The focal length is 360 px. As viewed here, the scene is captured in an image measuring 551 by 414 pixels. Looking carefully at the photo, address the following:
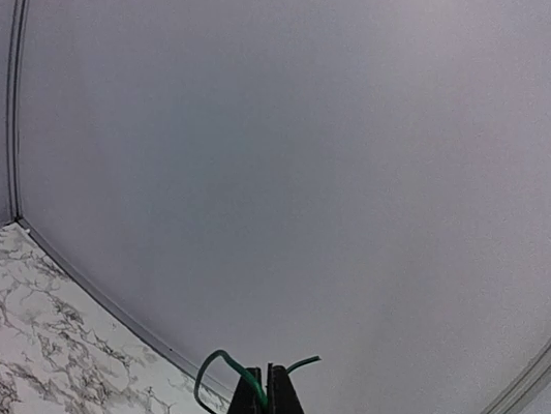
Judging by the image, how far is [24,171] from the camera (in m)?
0.797

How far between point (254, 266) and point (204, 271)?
10.0 cm

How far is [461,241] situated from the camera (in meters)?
0.367

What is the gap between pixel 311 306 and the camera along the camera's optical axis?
0.483 metres

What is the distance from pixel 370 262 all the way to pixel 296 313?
14.1 centimetres

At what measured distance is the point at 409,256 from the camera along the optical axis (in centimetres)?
40.1

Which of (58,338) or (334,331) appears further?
(58,338)

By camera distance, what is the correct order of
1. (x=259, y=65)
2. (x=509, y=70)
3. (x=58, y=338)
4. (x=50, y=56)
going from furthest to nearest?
(x=50, y=56)
(x=58, y=338)
(x=259, y=65)
(x=509, y=70)

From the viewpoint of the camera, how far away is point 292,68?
40.4 cm

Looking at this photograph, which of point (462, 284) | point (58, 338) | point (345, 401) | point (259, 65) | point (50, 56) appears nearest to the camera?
point (462, 284)

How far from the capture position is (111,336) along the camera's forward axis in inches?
25.12

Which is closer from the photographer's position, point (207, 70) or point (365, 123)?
point (365, 123)

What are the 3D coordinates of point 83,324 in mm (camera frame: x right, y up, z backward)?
(-396, -246, -639)

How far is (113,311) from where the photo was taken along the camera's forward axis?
701 mm

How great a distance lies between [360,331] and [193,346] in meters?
0.333

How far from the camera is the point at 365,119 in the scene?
1.257 ft

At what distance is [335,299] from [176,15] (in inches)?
18.15

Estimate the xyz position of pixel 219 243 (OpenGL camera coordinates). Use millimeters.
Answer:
(-83, -55, -528)

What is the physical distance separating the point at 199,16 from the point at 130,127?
22.2 cm

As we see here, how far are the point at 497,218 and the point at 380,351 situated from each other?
0.776ft

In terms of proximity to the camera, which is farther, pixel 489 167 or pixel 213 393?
pixel 213 393

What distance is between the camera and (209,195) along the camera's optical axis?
0.513 m

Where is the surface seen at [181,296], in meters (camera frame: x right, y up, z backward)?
(-0.165, -0.159, -0.604)
